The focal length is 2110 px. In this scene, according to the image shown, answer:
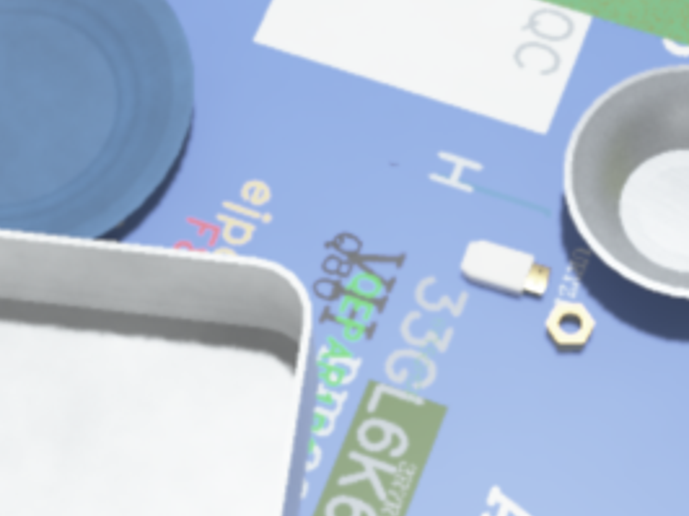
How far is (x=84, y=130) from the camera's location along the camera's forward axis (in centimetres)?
106.4

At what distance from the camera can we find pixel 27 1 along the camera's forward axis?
109.6 centimetres

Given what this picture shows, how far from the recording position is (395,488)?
98.0cm

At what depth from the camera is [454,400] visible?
39.29 inches

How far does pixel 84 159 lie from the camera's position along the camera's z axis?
3.467 ft

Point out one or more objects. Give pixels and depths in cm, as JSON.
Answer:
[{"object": "plate", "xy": [6, 89], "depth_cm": 107.6}, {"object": "plug", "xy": [503, 270], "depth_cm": 101.7}]

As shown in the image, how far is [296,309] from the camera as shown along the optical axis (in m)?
0.970
